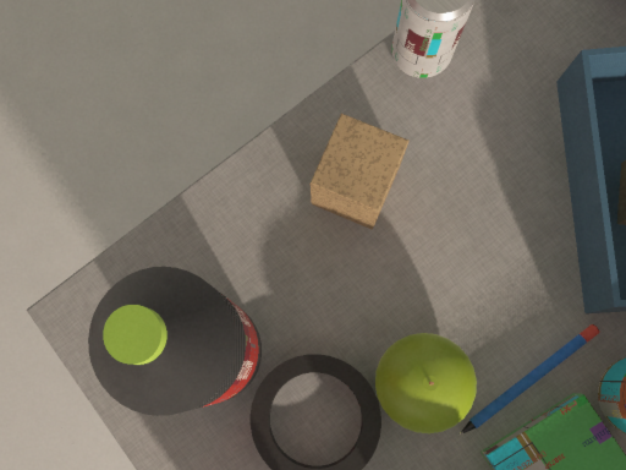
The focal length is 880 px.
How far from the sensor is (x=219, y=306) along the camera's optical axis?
51.0cm

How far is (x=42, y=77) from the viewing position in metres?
1.445

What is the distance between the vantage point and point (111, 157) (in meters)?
1.422

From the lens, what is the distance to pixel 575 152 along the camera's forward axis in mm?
738

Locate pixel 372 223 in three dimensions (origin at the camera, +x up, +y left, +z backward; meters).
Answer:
(0.010, -0.048, -0.728)

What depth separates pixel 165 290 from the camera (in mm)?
487

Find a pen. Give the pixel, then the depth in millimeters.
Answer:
(531, 378), 728 millimeters

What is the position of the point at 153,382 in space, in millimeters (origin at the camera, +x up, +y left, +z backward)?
(-81, 87, -474)

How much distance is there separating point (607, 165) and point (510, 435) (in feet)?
0.785

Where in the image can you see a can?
[433, 14]

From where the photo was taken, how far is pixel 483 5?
788 mm

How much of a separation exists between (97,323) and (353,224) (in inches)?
12.20

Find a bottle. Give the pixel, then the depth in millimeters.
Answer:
(171, 343), 461 millimeters

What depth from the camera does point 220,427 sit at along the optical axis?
733 mm

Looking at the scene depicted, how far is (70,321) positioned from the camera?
748mm
